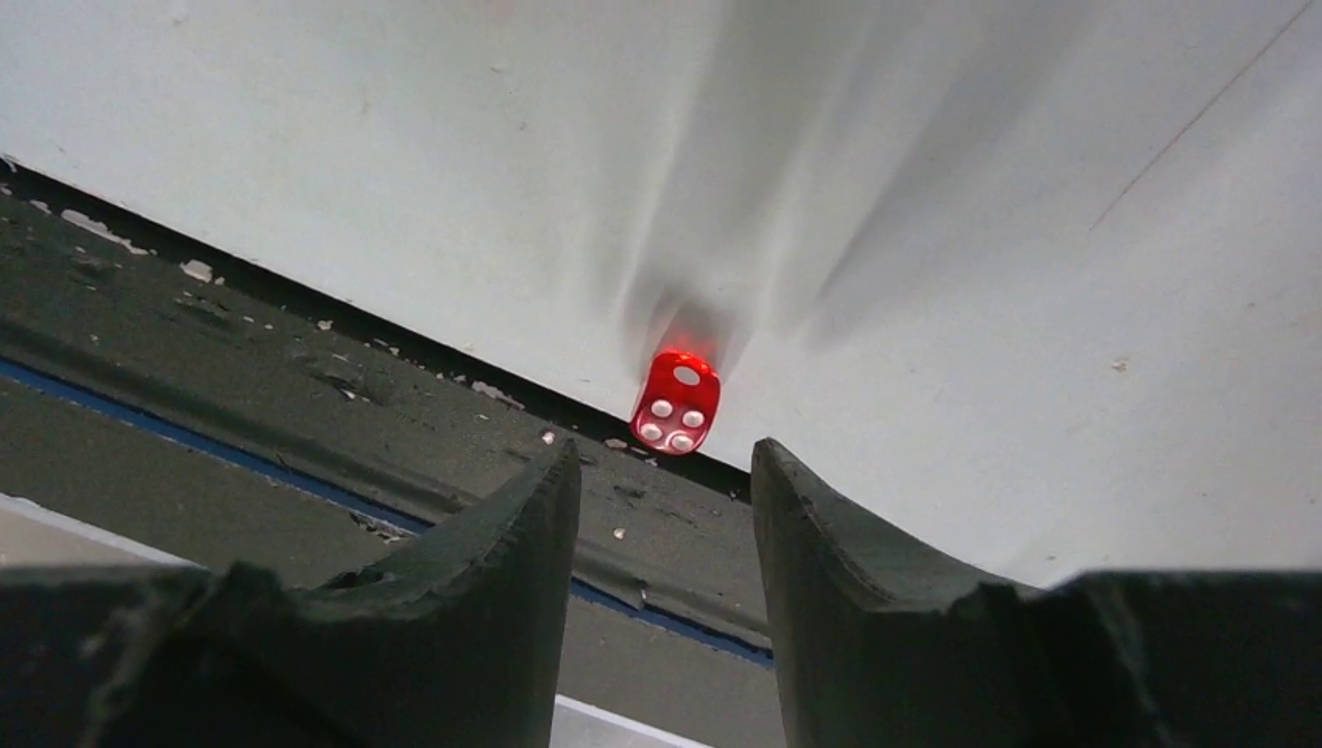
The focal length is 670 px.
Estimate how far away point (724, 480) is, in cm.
18.4
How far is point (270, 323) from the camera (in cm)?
17.1
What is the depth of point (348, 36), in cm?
13.1
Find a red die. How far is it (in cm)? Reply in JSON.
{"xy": [672, 419], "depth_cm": 15.7}
